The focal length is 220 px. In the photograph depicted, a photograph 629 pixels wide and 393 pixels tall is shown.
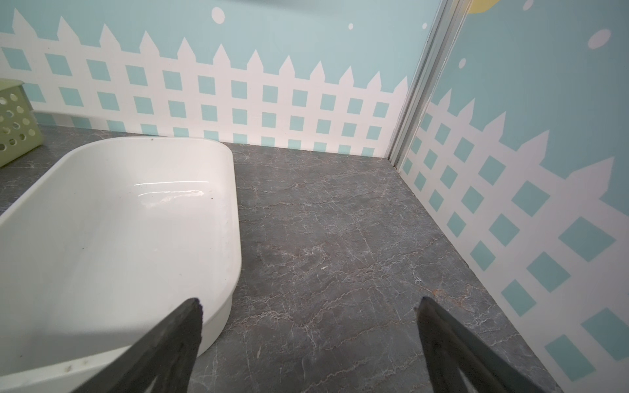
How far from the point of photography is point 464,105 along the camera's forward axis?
0.363 m

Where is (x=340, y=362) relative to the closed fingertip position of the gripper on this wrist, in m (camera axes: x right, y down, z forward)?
(0.027, 0.084, 0.087)

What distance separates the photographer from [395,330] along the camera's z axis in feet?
0.682

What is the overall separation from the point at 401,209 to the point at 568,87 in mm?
223

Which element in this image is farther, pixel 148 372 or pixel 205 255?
pixel 205 255

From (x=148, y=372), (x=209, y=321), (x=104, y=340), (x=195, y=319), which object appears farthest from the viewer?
(x=104, y=340)

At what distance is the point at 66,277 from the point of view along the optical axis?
193 millimetres

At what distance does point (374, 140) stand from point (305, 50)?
24.0 centimetres

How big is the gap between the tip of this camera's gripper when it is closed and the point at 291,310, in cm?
12.6

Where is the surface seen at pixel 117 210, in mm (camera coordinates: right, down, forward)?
(-228, 25, 262)

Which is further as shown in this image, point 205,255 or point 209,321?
point 205,255

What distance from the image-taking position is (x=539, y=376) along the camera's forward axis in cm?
19.6

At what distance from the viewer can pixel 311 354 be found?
182 millimetres

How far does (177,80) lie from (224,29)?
0.126 meters

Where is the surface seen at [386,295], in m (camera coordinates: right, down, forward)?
(0.082, 0.107, 0.234)

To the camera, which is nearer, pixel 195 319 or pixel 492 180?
pixel 195 319

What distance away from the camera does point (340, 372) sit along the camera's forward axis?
0.175 metres

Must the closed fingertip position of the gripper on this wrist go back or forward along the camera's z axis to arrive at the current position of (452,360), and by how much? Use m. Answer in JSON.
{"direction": "back", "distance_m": 0.018}

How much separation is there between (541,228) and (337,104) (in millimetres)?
365

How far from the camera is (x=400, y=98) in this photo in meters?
0.474

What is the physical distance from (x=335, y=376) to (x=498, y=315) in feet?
0.641

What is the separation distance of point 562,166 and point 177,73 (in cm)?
57.3

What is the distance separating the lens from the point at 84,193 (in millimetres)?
231

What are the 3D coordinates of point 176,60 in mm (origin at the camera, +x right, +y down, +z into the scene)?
(-239, -215, 396)

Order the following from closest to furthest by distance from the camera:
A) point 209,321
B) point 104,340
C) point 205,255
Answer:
point 209,321, point 104,340, point 205,255

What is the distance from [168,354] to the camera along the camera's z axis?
75 millimetres

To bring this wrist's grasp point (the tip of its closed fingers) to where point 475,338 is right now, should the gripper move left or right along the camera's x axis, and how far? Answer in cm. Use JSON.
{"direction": "right", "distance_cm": 5.2}
